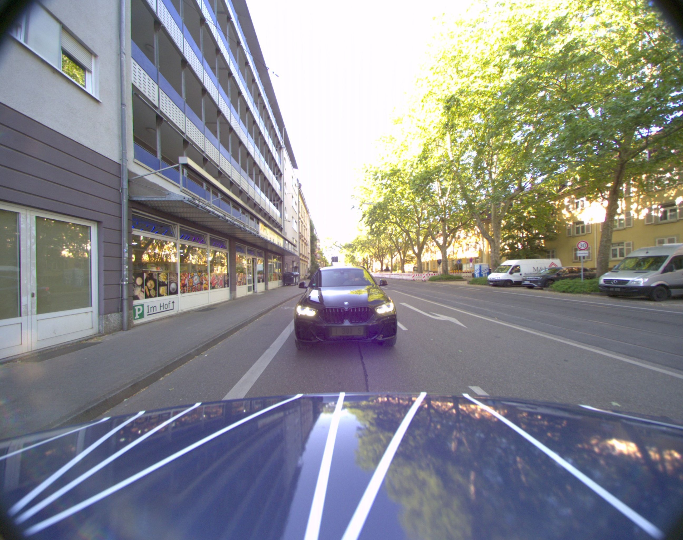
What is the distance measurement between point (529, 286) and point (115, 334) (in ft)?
74.7

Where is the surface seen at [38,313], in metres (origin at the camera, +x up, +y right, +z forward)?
(-0.71, -5.34, 4.20)

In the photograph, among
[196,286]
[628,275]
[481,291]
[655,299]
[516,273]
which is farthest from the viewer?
[516,273]

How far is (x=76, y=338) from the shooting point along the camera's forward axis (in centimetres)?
476

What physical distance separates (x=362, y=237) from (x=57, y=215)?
231 feet

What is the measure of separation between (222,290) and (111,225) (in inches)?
238

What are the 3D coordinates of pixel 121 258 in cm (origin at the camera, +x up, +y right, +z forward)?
(32, -512, 554)

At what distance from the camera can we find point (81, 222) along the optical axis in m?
4.77

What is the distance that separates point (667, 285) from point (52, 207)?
20.9 meters

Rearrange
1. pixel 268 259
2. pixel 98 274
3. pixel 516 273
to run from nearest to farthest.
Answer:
pixel 98 274 → pixel 268 259 → pixel 516 273

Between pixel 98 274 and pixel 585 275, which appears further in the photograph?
pixel 585 275

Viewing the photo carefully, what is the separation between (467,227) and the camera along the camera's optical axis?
40.8 metres

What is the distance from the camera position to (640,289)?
10857 mm

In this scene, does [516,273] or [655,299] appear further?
[516,273]

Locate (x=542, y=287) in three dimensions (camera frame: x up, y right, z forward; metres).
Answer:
(-1.07, 14.37, 17.29)

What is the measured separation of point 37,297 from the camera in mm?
4176

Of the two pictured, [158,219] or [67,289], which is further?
[158,219]

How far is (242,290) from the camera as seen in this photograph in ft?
44.2

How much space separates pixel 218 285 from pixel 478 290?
1727 centimetres

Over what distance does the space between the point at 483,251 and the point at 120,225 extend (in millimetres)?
49175

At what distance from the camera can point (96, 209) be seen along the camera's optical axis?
5067 mm

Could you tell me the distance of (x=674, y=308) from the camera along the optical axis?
32.4 feet

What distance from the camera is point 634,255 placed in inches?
482
